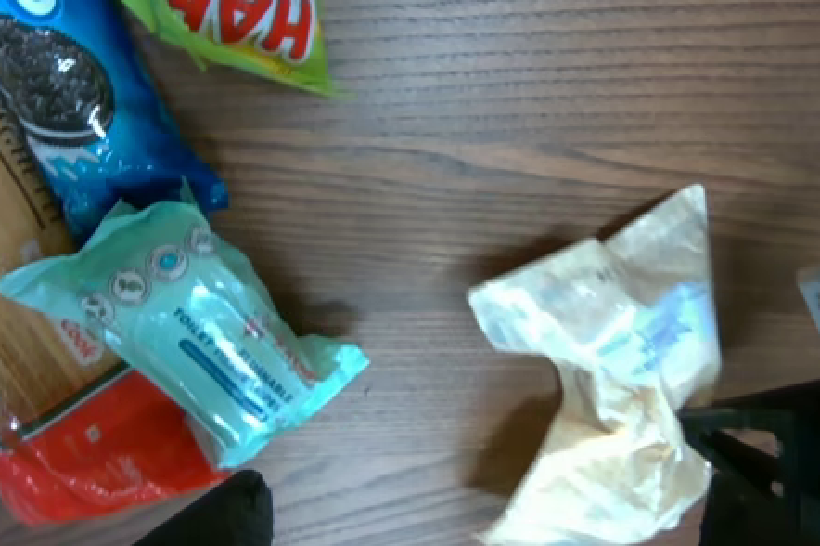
**Question:** Robot: what's my move to the blue Oreo pack at pixel (28, 2) in my own frame, on all axes in millimetres? Use a full sentence.
**Answer:** Your fingertips get to the blue Oreo pack at pixel (28, 2) if you move the hand 145 mm left, 71 mm up and 142 mm forward.

**Question:** How far apart are the fingertips and the teal wipes pack at pixel (162, 286) in millimetres? Use a full sentence.
**Answer:** The Euclidean distance from the gripper fingertips to the teal wipes pack at pixel (162, 286) is 169 mm.

**Question:** How far must I translate sideways so my jaws align with the gummy bag at pixel (227, 4) in millimetres? Use a full sentence.
**Answer:** Lining my fingers up with the gummy bag at pixel (227, 4) takes a sideways move of 84 mm left.

**Question:** Give me the depth of the gummy bag at pixel (227, 4). Answer in millimetres. Use a full sentence.
**Answer:** The gummy bag at pixel (227, 4) is at a depth of 200 mm.

